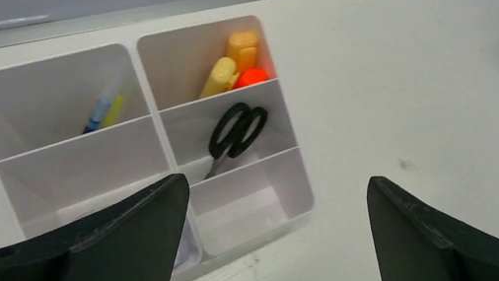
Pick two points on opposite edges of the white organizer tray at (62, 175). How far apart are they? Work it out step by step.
True size ≈ 19.1 cm
Edge pixels: (10, 202), (287, 112)
Size in pixels = √((287 - 10)² + (202 - 112)²) = 291 px
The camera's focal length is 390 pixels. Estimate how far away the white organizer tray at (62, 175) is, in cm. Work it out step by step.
Distance from the camera = focal length · true size / size in pixels = 390 · 19.1 / 291 = 25.6 cm
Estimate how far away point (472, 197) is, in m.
0.43
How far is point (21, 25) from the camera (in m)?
0.39
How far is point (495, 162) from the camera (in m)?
0.46
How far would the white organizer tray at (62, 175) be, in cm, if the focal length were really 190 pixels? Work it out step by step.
Distance from the camera = focal length · true size / size in pixels = 190 · 19.1 / 291 = 12.5 cm
